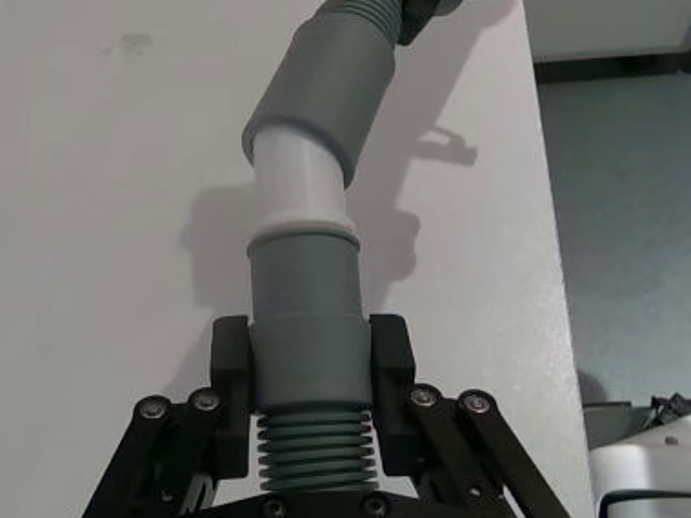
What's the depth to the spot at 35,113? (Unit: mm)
Maybe 350mm.
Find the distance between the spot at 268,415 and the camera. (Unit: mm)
I'd say 151mm.
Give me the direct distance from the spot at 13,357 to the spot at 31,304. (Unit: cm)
The distance is about 2.5cm.
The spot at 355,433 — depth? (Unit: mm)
About 149mm from the camera.
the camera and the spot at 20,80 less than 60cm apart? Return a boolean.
True
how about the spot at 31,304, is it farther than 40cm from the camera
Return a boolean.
False
